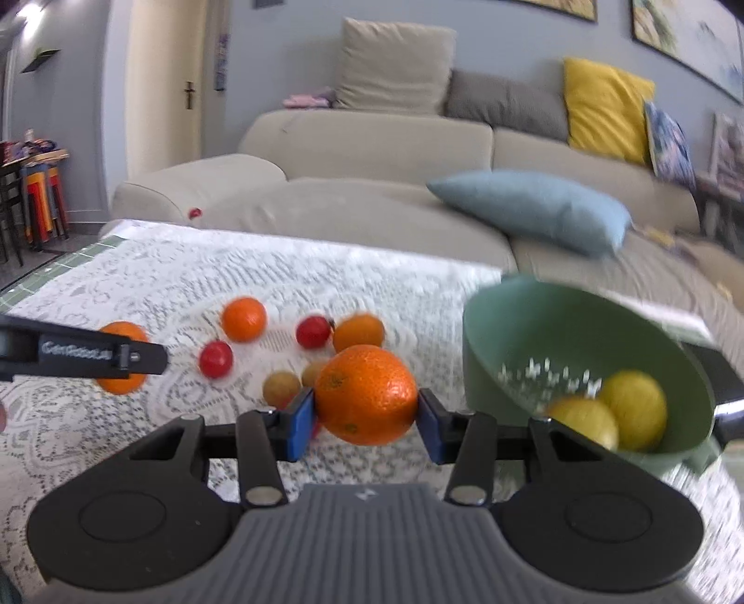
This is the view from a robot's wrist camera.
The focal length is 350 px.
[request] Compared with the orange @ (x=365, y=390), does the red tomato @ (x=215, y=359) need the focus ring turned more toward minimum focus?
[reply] No
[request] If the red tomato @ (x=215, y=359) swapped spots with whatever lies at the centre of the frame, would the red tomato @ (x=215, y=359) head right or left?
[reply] Right
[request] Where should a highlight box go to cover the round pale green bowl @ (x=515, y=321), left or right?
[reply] Right
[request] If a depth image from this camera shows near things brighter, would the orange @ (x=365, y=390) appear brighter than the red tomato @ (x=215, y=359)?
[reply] Yes
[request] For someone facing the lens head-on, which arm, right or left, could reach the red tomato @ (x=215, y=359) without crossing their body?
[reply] Right
